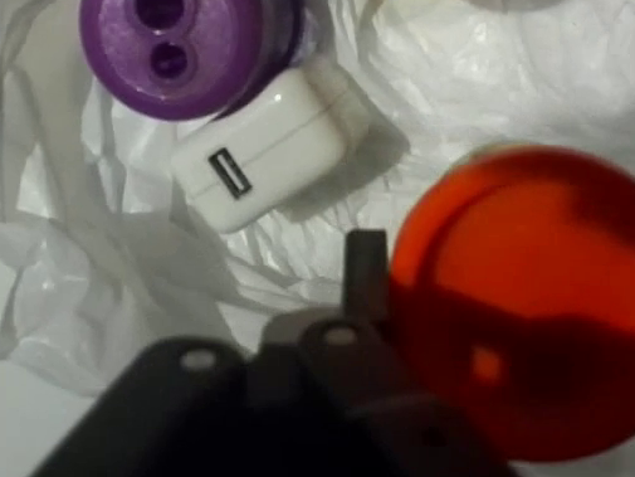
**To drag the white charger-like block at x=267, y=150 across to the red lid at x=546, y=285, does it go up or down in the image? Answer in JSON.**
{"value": "down"}

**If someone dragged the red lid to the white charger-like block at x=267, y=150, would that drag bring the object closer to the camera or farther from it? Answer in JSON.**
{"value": "farther"}

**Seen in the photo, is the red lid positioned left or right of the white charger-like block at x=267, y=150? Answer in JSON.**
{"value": "right"}

